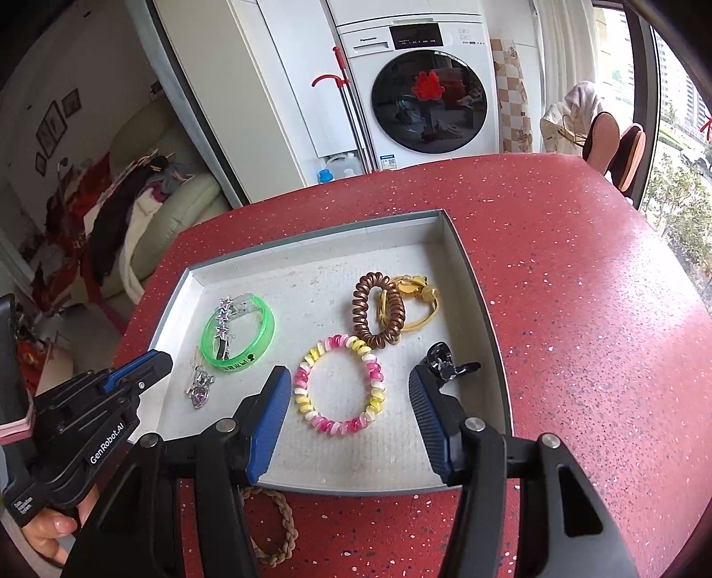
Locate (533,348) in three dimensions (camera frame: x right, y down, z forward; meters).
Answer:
(0.131, 0.032, 0.160)

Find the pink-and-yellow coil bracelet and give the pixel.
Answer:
[341,385]

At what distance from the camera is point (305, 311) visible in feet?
0.765

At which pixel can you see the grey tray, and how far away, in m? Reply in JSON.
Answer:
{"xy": [311, 255], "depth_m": 0.267}

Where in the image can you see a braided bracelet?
(276, 529)

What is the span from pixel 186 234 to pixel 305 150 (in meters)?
0.794

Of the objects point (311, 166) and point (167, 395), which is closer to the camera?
point (167, 395)

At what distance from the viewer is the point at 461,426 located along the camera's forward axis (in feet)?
0.244

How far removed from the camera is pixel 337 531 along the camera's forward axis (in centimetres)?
12.3

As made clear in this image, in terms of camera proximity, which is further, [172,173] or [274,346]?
[172,173]

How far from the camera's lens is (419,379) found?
105 mm

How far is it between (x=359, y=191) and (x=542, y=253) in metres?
0.239

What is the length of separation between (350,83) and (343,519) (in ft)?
3.647

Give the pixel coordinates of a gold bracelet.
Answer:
[416,303]

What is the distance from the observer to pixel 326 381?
187mm

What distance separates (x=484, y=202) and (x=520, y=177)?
9.3 centimetres

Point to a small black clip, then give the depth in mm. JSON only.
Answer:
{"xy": [445, 363], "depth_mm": 156}

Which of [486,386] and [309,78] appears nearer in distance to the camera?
[486,386]

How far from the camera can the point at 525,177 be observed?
11.08 inches

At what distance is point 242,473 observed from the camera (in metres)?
0.061

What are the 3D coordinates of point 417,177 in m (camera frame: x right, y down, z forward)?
(0.094, -0.172, 0.337)

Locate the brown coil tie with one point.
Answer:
(377, 316)

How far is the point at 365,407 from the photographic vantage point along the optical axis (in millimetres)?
168
